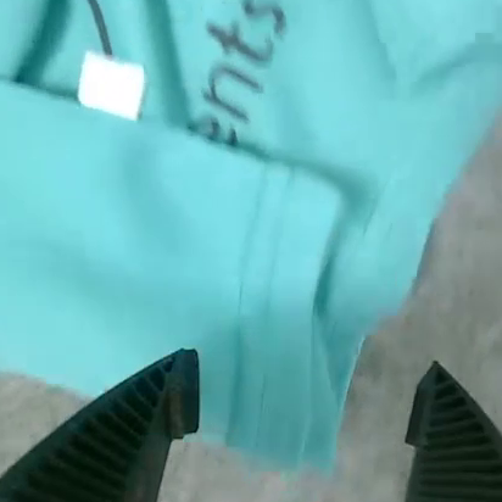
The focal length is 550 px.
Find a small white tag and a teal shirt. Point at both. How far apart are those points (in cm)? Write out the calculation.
Small white tag: pixel (112, 84), depth ~ 13.8 cm
Teal shirt: pixel (35, 234), depth ~ 14.3 cm
Difference across the image ~ 4.3 cm
Depth difference = 14.3 - 13.8 = 0.5 cm
Distance = sqrt(difference across the image**2 + depth difference**2) = sqrt(4.3**2 + 0.5**2) = 4.3 cm
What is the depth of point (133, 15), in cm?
13.3
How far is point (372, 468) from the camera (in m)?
0.185
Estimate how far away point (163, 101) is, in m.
0.141
